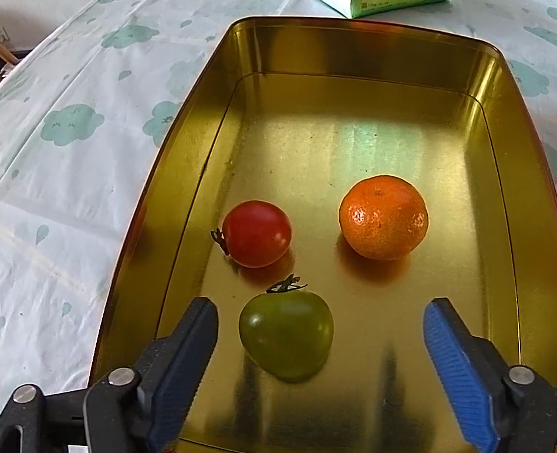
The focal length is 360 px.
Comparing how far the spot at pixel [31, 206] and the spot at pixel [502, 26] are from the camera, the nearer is the spot at pixel [31, 206].
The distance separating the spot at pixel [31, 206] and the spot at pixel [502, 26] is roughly 44.7 cm.
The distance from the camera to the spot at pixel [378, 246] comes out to 15.1 cm.
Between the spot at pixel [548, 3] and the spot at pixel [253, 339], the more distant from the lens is the spot at pixel [548, 3].
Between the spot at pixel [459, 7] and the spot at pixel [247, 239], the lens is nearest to the spot at pixel [247, 239].
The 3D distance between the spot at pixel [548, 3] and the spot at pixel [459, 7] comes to 18.4 cm.
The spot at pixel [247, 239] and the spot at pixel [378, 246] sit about 5.7 cm from each other.
